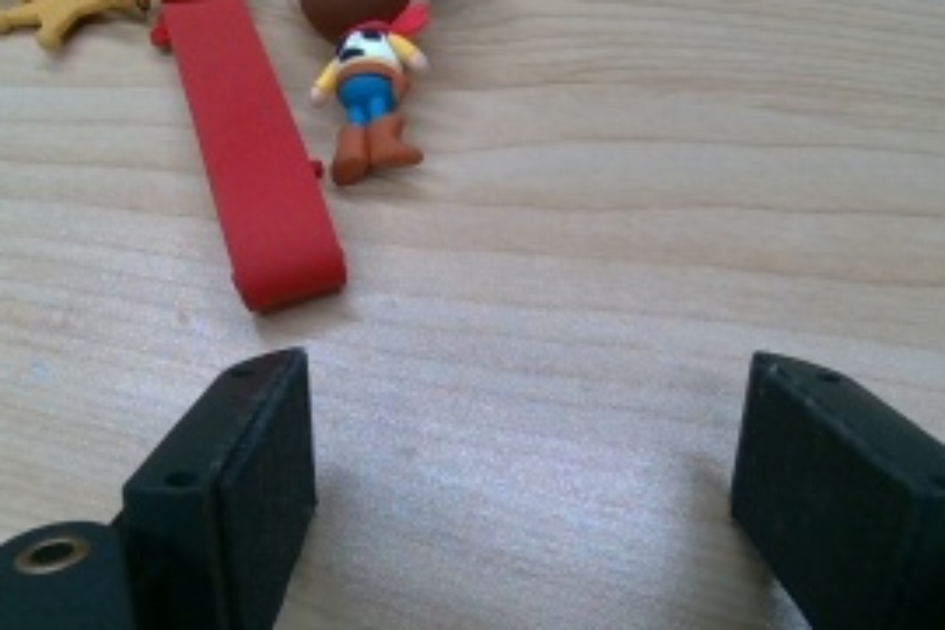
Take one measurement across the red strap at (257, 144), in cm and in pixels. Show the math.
Physical span ≈ 1.5 cm
Endpoints: (205, 163), (295, 132)
Span in pixels = sqrt((295 - 205)^2 + (163 - 132)^2) = 95 px
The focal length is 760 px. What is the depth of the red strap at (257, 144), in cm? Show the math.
Distance = focal length * physical span / span in pixels = 760 * 1.5 / 95 = 12.0 cm
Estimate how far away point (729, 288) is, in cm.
12.6
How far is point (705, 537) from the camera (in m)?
0.105
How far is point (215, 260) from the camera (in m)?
0.127
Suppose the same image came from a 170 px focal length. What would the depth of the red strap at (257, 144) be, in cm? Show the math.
Distance = focal length * physical span / span in pixels = 170 * 1.5 / 95 = 2.7 cm
